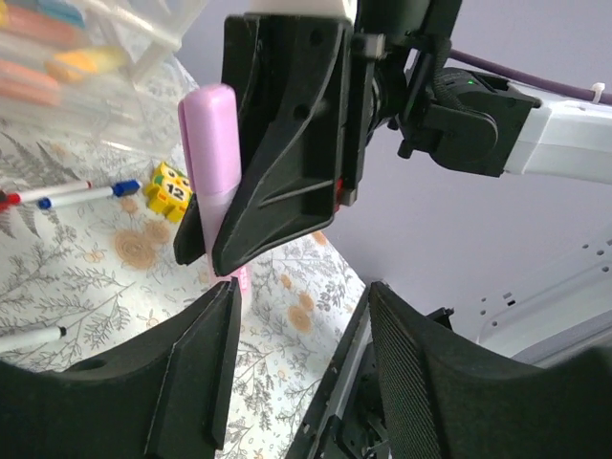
[request] Now find how far the surface at (607, 53) is from the surface at (429, 215).
[reply] Approx. 348mm
[request] So how far away from us is the surface at (145, 31) in this picture?
[reply] Approx. 368mm
[request] From where the camera is, is the surface at (429, 215) the more distant one compared to the surface at (293, 388)? Write 1 for yes and 0 for no.
[reply] 1
[request] which one closer to camera, the surface at (387, 224) or the surface at (349, 55)?
[reply] The surface at (349, 55)
[request] Find the distance between the surface at (351, 295) and the camera.
[reply] Approx. 659mm
